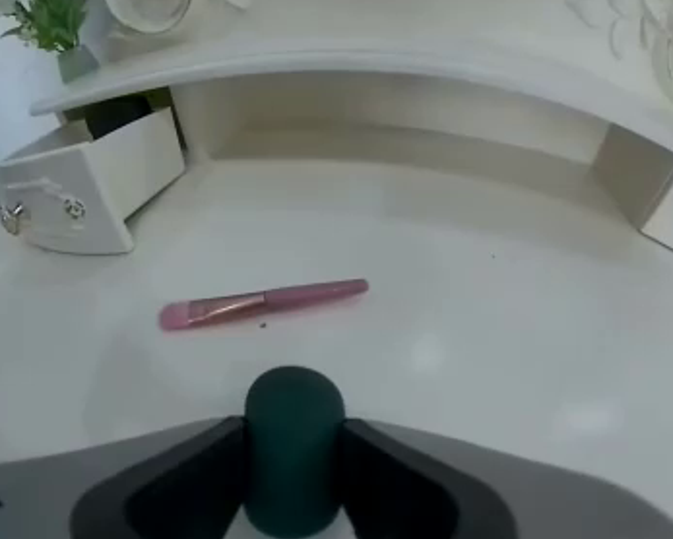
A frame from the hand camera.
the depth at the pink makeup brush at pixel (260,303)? Roughly 13.8 cm from the viewpoint.
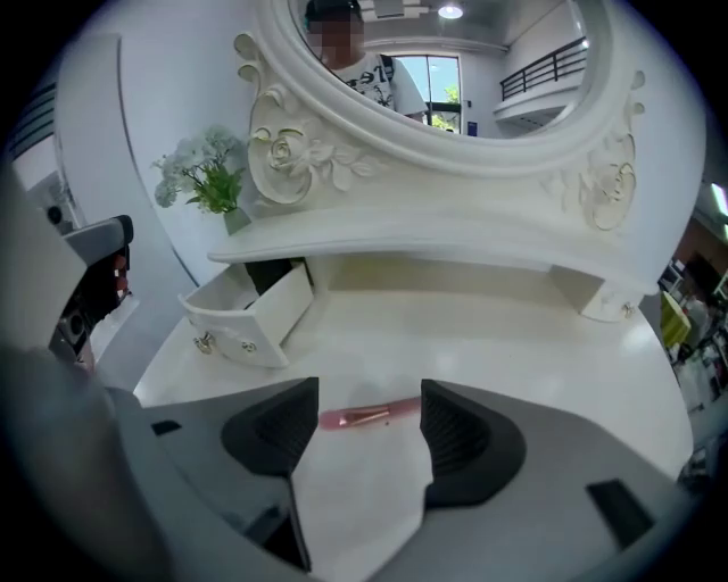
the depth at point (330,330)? Roughly 19.3 cm from the viewpoint.
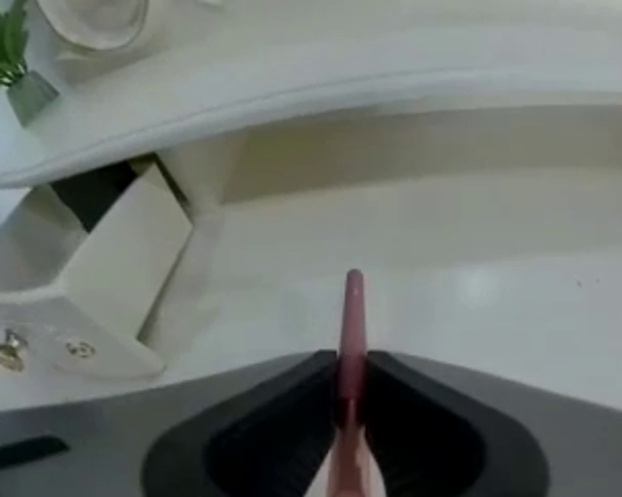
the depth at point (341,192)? Roughly 20.7 cm from the viewpoint.
